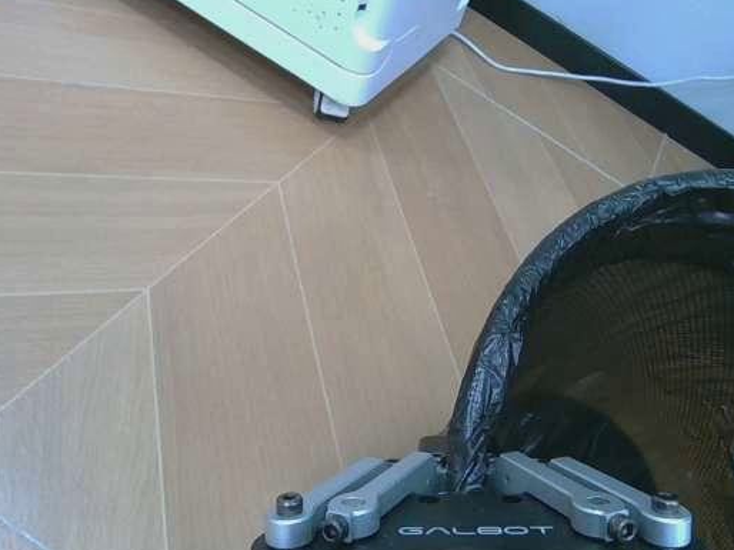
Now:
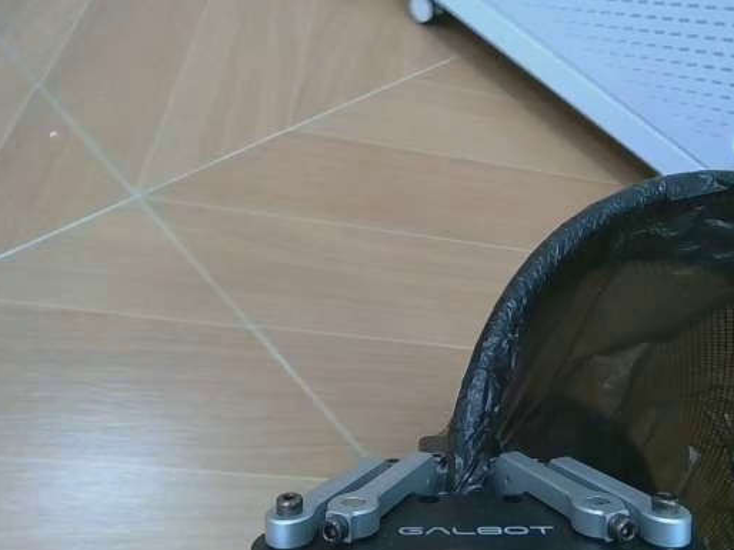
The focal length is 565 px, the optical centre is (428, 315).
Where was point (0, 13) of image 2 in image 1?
out of view
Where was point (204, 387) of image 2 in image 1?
out of view
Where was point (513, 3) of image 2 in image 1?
out of view
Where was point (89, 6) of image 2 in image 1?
out of view
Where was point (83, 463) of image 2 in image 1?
out of view
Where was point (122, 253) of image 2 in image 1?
out of view
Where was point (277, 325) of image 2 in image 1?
out of view
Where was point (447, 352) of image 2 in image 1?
[12, 292]
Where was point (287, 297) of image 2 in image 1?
out of view
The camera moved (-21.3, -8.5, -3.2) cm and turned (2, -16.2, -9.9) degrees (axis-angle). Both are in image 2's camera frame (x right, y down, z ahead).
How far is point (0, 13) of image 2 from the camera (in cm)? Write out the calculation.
Match in image 1: out of view, so can't triangulate
Depth: about 68.8 cm
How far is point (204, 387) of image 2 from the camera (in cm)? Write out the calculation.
Match in image 1: out of view, so can't triangulate
Depth: about 49.8 cm
